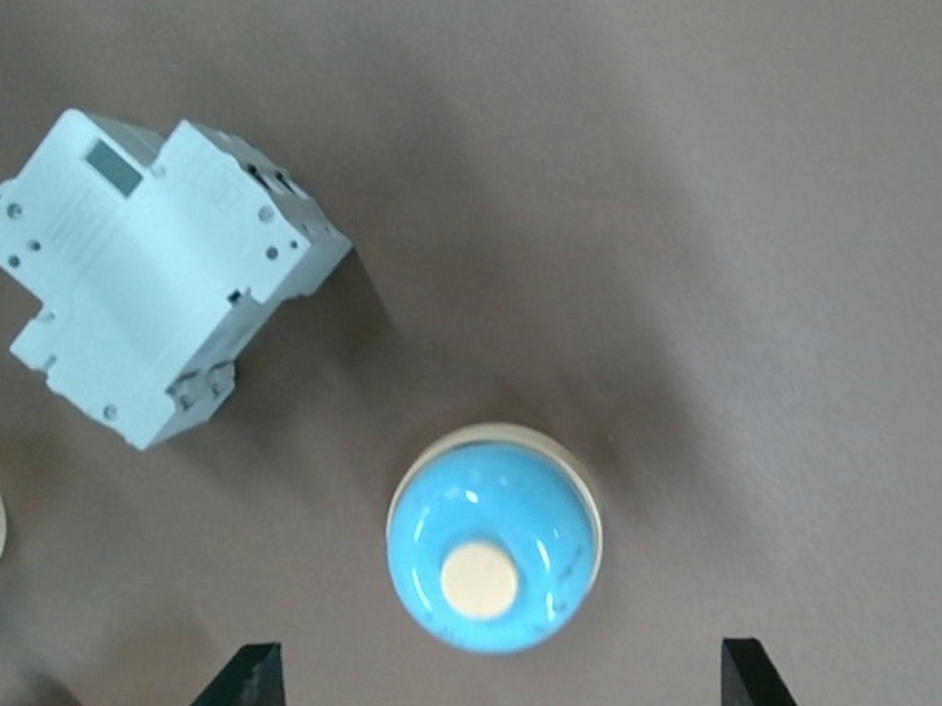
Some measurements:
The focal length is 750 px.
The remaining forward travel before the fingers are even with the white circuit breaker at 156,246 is 1.2in.
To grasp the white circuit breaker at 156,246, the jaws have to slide left.
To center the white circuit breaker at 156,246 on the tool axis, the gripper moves 3.4in left and 3.6in up.
